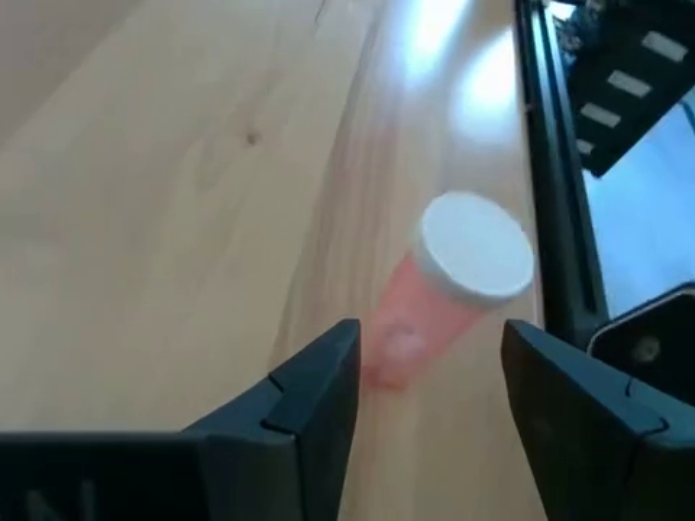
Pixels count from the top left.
closer to viewer the pink bottle at <443, 297> vs the point at <597, 290> = pink bottle at <443, 297>
farther object (the point at <54, 123> | the point at <504, 277>) = point at <54, 123>
depth of the point at <614, 401> (inches) = 2.5
camera proximity the point at <19, 117> vs the point at <410, 310> = point at <410, 310>
